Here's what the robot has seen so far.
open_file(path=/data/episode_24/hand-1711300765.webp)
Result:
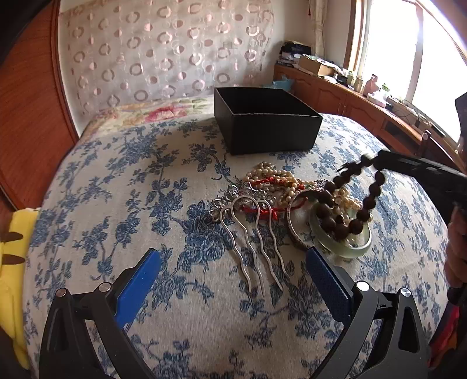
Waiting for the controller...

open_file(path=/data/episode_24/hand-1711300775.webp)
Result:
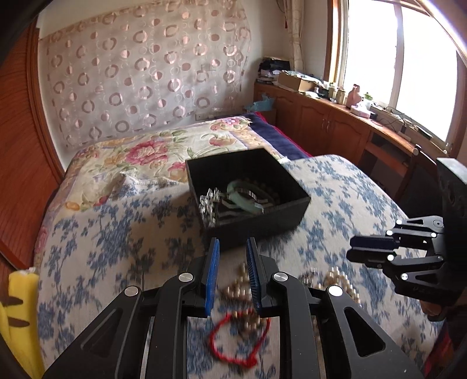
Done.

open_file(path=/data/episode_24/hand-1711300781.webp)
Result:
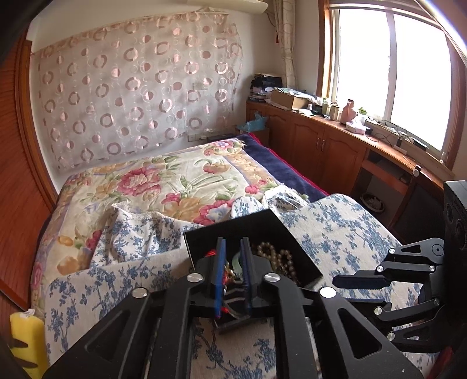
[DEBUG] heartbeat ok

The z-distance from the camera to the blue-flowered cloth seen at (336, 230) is 0.295 m.
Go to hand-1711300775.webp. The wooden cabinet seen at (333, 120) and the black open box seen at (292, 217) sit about 1.367 m from each other.
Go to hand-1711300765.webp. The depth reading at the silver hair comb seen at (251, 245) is 0.144 m.
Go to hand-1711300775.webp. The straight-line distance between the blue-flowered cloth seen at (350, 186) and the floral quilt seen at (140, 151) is 1.070 m.
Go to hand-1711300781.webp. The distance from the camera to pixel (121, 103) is 1.328 m.
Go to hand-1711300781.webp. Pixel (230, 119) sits 2.002 m from the camera.
